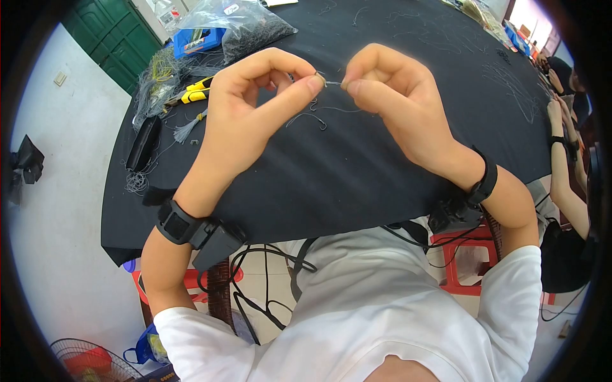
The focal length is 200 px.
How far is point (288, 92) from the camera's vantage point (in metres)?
0.11

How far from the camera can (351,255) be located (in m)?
0.31

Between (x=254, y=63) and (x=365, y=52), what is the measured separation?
7.8 cm

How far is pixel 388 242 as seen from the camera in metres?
0.32

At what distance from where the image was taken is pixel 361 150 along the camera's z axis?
21.6cm

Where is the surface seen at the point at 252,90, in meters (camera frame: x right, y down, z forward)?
(-0.044, -0.085, 0.143)

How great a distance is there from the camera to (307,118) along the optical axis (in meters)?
0.23

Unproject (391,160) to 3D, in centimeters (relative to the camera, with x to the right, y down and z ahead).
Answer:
(9.8, -3.6, 20.7)

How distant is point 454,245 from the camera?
682 mm

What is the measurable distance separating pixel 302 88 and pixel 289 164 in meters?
0.12

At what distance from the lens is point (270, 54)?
4.07 inches

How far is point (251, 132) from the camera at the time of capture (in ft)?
0.38

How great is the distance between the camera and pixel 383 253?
30.8 centimetres

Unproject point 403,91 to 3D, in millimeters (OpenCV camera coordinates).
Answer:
(76, -78, 122)
